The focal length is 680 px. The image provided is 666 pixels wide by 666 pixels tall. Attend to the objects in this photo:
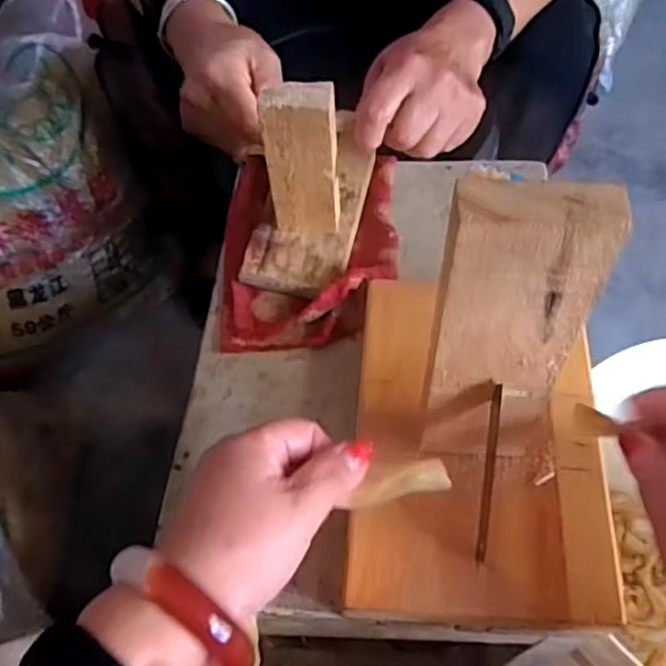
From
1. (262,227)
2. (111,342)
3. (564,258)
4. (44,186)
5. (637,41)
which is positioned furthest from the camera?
(637,41)

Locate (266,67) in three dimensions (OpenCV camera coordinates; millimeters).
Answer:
(-48, -193, 491)

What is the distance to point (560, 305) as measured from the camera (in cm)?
26.1

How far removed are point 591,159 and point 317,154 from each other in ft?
3.04

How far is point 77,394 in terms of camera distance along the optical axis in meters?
0.91

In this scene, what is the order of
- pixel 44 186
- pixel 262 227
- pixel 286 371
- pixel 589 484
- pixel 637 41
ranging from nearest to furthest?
pixel 589 484 < pixel 286 371 < pixel 262 227 < pixel 44 186 < pixel 637 41

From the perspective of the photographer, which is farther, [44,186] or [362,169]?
[44,186]

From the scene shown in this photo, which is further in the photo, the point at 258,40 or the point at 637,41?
the point at 637,41

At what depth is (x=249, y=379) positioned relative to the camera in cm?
44.7

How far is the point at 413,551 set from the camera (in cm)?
35.3

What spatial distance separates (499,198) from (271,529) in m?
0.16

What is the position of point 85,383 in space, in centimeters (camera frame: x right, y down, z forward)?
(-34.1, 7.0, 93.2)

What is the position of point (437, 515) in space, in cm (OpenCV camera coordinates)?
(5.6, 9.8, 36.5)

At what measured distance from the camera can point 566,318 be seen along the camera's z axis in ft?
0.88

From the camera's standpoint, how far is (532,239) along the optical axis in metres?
0.23

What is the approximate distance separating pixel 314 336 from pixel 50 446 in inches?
20.07

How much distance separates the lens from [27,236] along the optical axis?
31.84 inches

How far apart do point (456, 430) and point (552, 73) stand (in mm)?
492

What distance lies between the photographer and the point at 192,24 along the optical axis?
1.715 feet

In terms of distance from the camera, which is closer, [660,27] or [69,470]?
[69,470]

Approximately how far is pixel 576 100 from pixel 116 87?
494 millimetres

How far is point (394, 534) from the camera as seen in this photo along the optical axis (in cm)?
35.6

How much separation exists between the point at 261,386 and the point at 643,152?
1.00 metres
